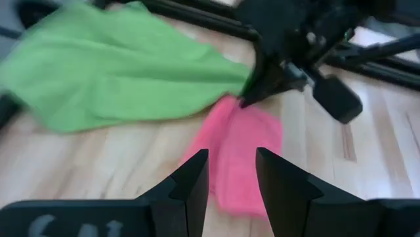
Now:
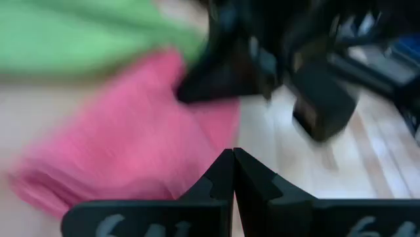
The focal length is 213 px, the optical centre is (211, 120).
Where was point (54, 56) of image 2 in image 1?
[176, 106]
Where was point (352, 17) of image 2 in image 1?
moved
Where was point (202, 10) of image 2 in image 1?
[251, 45]
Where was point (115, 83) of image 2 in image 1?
[206, 116]
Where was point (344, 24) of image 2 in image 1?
moved
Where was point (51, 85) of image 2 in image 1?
[176, 121]
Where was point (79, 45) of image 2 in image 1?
[186, 96]
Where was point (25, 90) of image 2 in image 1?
[167, 125]
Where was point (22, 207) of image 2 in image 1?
hidden
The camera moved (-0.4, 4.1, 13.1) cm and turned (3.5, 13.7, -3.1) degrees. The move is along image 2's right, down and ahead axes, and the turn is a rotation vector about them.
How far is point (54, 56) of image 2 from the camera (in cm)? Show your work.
Match in image 1: (176, 106)
Lens distortion: small
Corrected for the turn = (176, 106) rotated by (-3.5, -13.7, 3.1) degrees = (121, 115)
Parallax in x = 121 - 54 = 67 px
Pixels from centre = 121 - 211 = -90 px
Depth = (focal length * move right - pixels from centre * move ahead) / parallax = (213 * (-0.4) - (-90) * 13.1) / 67 = (-85.2 - (-1179)) / 67 = 1093.8 / 67 = 16.3 cm
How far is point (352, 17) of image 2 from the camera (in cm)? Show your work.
Match in image 1: it moved, so can't triangulate
Estimated depth: about 16.0 cm
